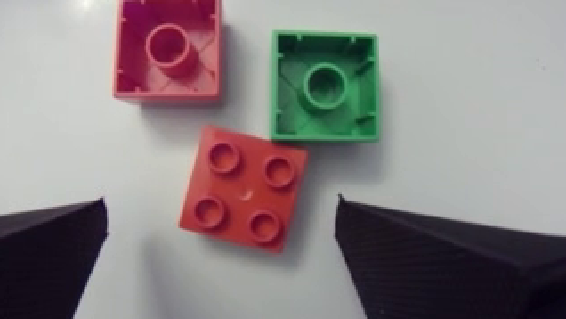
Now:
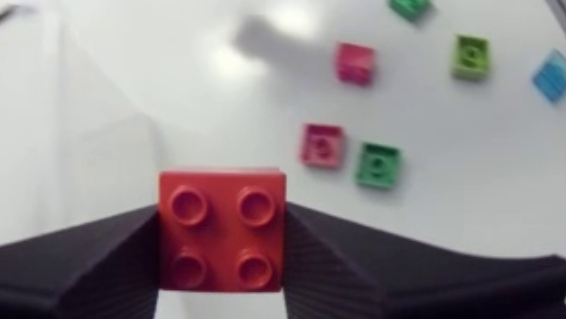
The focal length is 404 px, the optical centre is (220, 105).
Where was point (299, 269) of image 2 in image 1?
on the gripper
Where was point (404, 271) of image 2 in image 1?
on the gripper
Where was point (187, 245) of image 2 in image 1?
moved
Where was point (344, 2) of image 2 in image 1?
out of view
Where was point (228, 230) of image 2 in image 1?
moved
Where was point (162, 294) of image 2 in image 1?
out of view
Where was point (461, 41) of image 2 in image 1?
out of view
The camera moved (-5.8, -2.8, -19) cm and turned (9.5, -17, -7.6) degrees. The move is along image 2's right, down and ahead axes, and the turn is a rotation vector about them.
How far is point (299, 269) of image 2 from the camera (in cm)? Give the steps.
Match in image 1: it moves with the camera, so can't triangulate
Depth ≈ 8.1 cm
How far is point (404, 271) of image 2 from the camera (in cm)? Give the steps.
Match in image 1: it moves with the camera, so can't triangulate
Depth ≈ 5.0 cm
